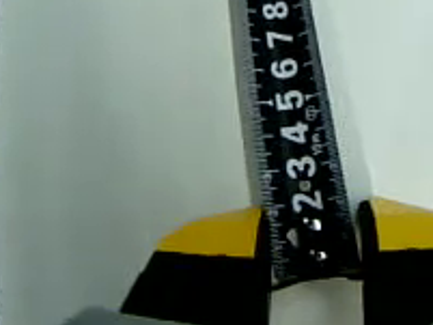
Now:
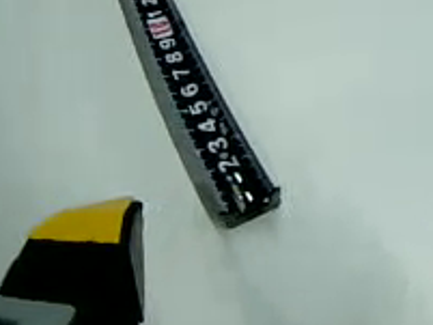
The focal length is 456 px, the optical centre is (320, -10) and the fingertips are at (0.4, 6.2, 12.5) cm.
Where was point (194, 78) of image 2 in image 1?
[295, 47]
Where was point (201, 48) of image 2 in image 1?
out of view
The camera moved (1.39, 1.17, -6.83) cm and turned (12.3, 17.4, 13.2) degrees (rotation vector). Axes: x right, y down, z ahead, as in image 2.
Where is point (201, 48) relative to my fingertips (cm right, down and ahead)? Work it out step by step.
Match in image 1: out of view, so can't triangulate
Depth ≈ 22.2 cm
Right of the camera ≈ -6.0 cm
Down from the camera ≈ 2.9 cm
From the fingertips = (right, down, depth) - fingertips = (-6.0, 2.9, 22.2) - (0.4, 6.2, 12.5) = (-6.4, -3.3, 9.7) cm
Between the fingers? no
